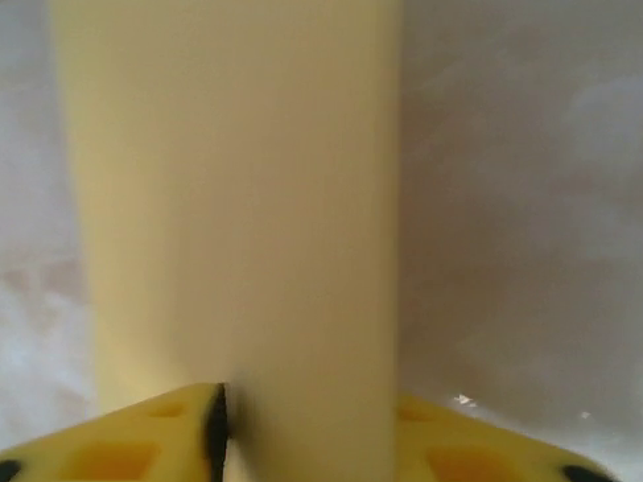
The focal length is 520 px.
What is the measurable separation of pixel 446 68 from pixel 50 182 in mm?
99

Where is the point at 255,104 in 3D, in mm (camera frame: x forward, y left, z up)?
(93, 12, 25)

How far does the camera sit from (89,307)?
133 mm

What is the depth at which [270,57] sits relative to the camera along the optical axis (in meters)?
0.090

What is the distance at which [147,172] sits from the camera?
0.109 metres

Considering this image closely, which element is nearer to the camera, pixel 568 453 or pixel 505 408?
pixel 568 453

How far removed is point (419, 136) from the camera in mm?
93

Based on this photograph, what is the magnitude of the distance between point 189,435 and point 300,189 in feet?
0.142

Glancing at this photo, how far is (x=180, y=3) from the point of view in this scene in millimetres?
96

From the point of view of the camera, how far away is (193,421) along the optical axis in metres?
0.075

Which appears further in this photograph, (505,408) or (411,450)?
(505,408)

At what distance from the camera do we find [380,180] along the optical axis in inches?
3.60

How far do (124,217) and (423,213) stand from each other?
0.066 m

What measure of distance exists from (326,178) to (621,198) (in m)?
0.047

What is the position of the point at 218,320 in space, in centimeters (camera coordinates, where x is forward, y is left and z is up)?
(10.3, 2.1, -1.6)

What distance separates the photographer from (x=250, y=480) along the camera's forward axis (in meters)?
0.086

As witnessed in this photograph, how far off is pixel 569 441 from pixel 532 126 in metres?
0.058

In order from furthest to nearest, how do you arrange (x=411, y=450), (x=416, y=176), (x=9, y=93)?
(x=9, y=93) > (x=416, y=176) > (x=411, y=450)

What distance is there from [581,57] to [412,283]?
47 mm

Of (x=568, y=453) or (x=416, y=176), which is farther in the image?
(x=416, y=176)

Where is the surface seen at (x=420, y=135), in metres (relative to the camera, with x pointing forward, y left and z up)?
(0.092, -0.017, 0.019)

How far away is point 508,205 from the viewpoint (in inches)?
3.57

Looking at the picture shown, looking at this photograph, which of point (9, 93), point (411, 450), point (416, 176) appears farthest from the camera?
point (9, 93)
